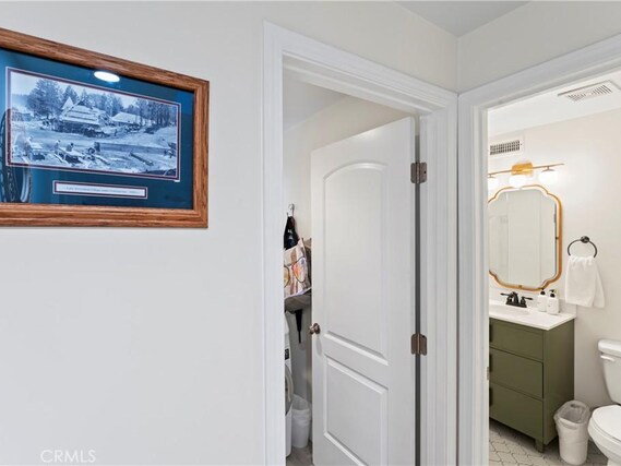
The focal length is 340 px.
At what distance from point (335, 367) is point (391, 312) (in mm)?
577

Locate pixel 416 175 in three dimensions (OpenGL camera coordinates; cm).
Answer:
(47, 26, -152)

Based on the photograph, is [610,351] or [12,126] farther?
[610,351]

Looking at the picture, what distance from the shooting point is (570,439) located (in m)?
2.23

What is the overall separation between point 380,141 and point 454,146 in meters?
0.34

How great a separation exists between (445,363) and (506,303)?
1815 millimetres

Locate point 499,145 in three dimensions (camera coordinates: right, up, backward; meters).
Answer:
(1.66, 0.77, -3.03)

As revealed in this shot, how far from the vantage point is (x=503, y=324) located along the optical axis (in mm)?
2529

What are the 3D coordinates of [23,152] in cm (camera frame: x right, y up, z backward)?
(-56, 16, -66)

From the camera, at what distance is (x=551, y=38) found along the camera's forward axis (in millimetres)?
1194

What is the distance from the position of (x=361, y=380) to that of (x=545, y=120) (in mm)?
2413

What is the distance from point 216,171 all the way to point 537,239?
285 centimetres

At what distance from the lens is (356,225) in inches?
70.0

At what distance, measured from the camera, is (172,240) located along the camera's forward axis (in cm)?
83

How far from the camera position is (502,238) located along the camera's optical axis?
3.03 m

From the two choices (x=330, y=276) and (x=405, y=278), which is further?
(x=330, y=276)

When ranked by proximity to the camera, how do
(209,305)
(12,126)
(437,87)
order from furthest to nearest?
1. (437,87)
2. (209,305)
3. (12,126)

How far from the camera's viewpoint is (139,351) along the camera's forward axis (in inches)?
31.2

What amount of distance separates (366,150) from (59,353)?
4.80 ft

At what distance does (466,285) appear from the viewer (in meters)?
1.44

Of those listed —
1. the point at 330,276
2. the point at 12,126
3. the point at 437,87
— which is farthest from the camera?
the point at 330,276

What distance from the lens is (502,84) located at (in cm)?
133

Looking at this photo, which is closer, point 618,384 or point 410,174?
point 410,174
